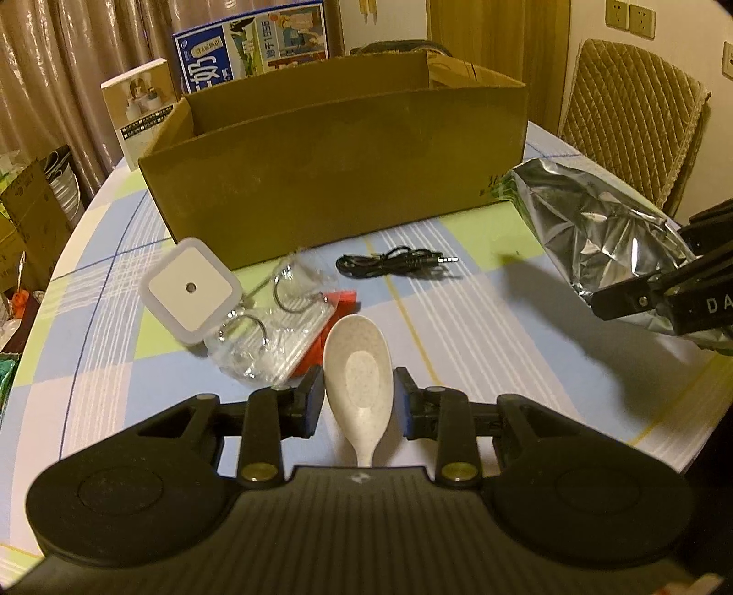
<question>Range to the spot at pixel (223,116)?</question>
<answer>0.355 m.</answer>
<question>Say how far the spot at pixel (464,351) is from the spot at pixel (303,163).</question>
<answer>0.171 m.</answer>
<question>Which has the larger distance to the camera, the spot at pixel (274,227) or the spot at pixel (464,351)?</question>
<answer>The spot at pixel (274,227).</answer>
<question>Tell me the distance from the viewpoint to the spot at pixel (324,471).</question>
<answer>0.061 m.</answer>
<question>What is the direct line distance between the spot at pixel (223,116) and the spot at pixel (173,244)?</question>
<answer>0.170 m.</answer>
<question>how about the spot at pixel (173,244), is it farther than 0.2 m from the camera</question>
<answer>Yes.</answer>
